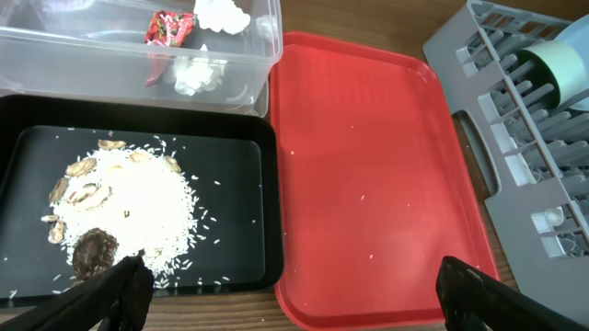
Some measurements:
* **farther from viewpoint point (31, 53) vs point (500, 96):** Point (500, 96)
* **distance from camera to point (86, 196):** 28.6 cm
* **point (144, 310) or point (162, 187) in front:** Point (144, 310)
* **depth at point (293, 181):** 36.6 cm
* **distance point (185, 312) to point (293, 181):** 17.8 cm
